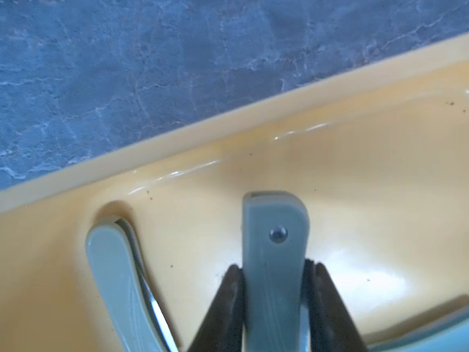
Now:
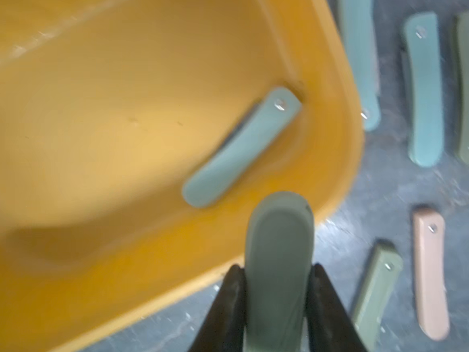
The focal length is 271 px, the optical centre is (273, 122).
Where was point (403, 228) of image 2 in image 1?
out of view
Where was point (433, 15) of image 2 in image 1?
out of view
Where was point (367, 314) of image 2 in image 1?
out of view
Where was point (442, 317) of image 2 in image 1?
out of view
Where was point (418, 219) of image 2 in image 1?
out of view
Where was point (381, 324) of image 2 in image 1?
out of view
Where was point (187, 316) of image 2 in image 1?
out of view
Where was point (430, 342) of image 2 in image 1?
out of view
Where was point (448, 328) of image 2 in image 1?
out of view
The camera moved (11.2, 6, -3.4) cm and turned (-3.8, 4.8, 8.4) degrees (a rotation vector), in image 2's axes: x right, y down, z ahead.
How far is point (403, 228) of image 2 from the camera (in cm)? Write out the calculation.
Same point in image 1: out of view, so can't triangulate
Estimated depth ≈ 20.8 cm
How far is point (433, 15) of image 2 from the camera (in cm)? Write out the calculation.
Same point in image 1: out of view, so can't triangulate
Estimated depth ≈ 17.7 cm
